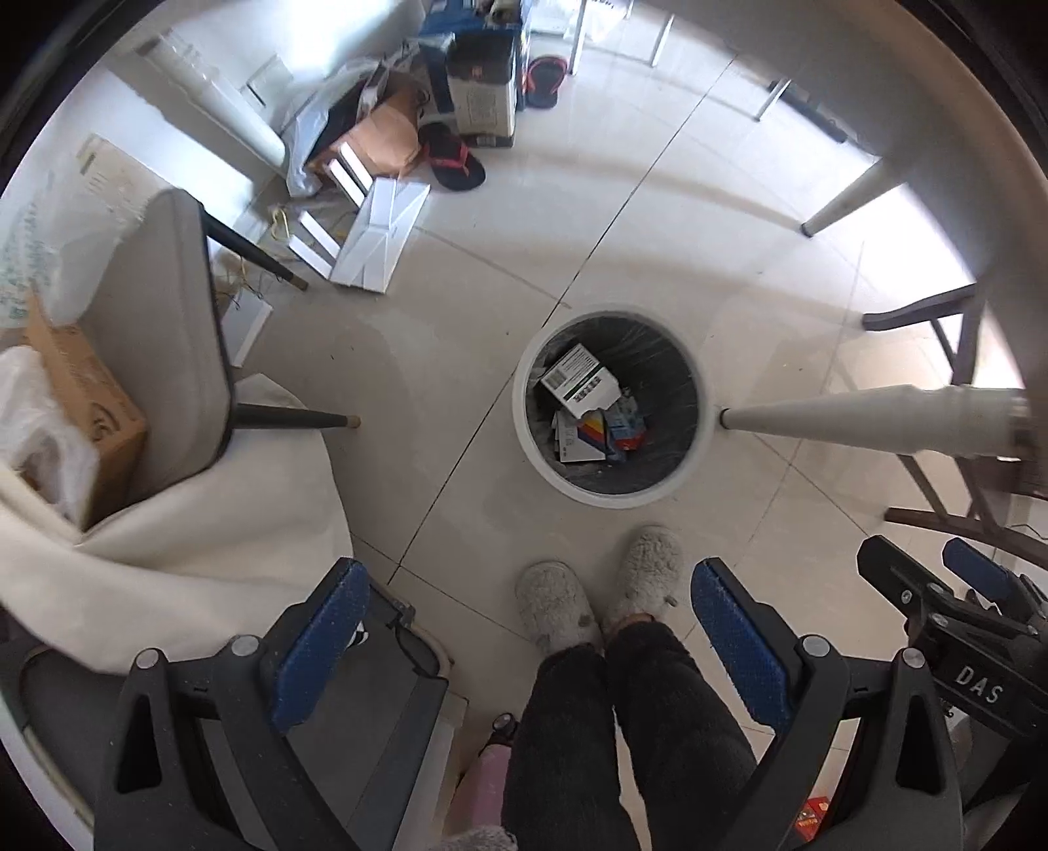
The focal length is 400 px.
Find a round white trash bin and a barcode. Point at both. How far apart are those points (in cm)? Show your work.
Round white trash bin: pixel (701, 419), depth ≈ 47.9 cm
Barcode: pixel (558, 380), depth ≈ 54.5 cm
Difference across the image ≈ 18.9 cm
Depth difference = 54.5 - 47.9 = 6.6 cm
Distance = √(difference across the image² + depth difference²) = √(18.9² + 6.6²) = 20.0 cm
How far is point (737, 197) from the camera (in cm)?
72.7
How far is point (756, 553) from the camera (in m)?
0.75
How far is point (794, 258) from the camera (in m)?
0.73
